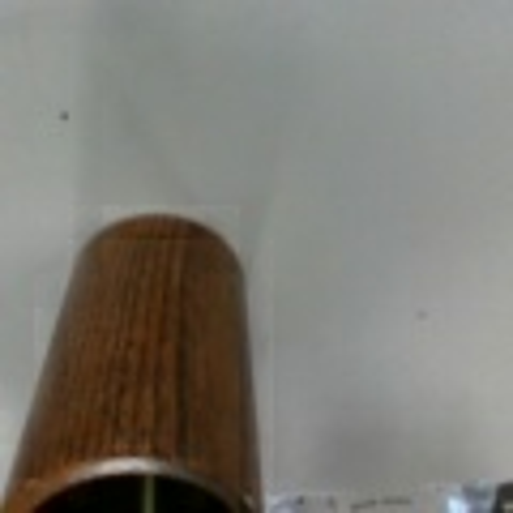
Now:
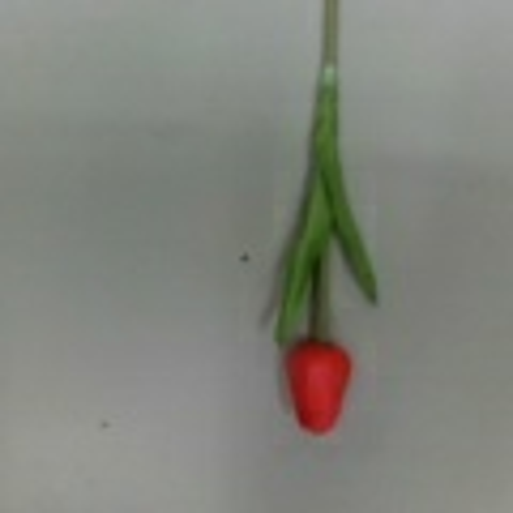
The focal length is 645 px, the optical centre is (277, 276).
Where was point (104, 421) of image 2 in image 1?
[423, 311]
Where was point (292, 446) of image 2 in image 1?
out of view
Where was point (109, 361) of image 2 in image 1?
[434, 256]
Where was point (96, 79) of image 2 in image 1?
out of view
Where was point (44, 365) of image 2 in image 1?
[371, 267]
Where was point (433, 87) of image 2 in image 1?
out of view
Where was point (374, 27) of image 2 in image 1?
out of view
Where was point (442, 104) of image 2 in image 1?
out of view
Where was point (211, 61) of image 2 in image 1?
out of view
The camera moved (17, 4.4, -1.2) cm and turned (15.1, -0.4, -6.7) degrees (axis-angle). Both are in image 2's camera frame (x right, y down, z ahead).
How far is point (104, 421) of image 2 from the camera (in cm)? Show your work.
Same point in image 1: (423, 311)
Lens distortion: small
With the camera's turn undone = (423, 311) rotated by (-15.1, 0.4, 6.7) degrees = (420, 507)
Parallax in x = 420 − 104 = 316 px
Pixels from centre = 420 − 277 = 143 px
Depth = (focal length × move right − pixels from centre × move ahead) / parallax = (645 × 17 − 143 × (-1.2)) / 316 = (10965 − (-171.6)) / 316 = 11136.6 / 316 = 35.2 cm
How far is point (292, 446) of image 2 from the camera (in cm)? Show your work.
Same point in image 1: out of view, so can't triangulate
Depth by eye ≈ 36.1 cm
